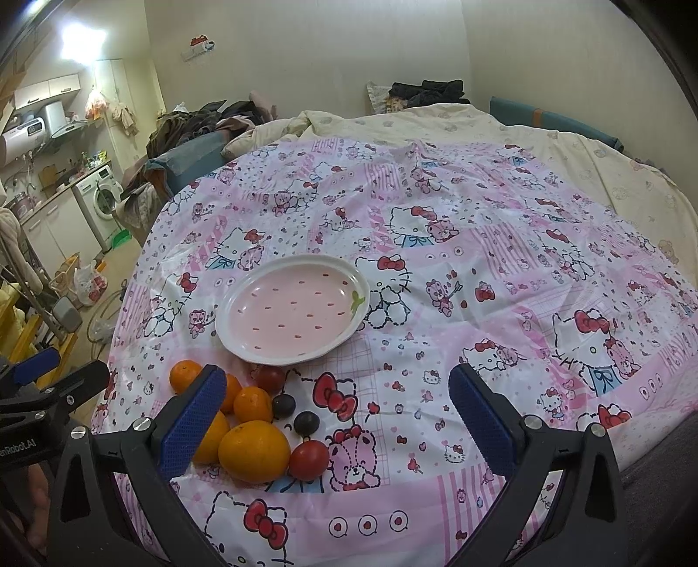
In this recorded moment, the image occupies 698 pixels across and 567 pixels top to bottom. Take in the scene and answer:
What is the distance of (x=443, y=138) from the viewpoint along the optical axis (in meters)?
0.892

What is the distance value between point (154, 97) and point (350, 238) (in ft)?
12.160

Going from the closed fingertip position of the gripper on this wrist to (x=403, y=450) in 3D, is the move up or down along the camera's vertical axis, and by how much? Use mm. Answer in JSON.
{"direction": "down", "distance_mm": 101}

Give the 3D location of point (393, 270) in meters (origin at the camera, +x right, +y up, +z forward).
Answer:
(0.080, 0.029, 0.381)

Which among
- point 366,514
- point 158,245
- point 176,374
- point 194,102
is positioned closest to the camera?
point 366,514

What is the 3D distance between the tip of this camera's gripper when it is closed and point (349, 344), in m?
0.179

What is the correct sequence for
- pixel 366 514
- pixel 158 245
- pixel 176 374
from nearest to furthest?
pixel 366 514 < pixel 176 374 < pixel 158 245

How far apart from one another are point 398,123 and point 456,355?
3.957ft

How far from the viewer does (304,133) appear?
0.902 m

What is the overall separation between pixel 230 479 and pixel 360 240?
0.399 meters

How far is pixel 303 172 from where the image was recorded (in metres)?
0.665

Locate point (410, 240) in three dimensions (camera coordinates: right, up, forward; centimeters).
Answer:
(11.9, 8.1, 42.8)

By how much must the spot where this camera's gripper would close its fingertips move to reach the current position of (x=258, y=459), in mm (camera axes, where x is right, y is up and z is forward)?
(-68, -106, 59)

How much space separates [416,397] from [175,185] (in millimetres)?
682

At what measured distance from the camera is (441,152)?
2.365ft

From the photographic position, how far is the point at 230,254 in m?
0.473

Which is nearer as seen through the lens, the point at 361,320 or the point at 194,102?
the point at 361,320

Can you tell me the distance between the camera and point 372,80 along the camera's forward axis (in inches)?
50.28

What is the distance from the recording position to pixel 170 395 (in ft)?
0.895

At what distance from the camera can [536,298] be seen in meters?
0.291

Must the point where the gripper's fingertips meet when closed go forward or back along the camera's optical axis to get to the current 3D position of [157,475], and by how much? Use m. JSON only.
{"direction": "back", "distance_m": 0.084}

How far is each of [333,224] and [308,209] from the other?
0.100 m

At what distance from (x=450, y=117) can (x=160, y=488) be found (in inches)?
57.15

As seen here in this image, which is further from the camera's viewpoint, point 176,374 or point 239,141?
point 239,141

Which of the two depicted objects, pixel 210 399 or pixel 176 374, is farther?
pixel 176 374

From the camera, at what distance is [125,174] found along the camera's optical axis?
836 millimetres

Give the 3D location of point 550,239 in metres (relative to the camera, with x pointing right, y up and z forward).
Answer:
(0.383, 0.092, 0.367)
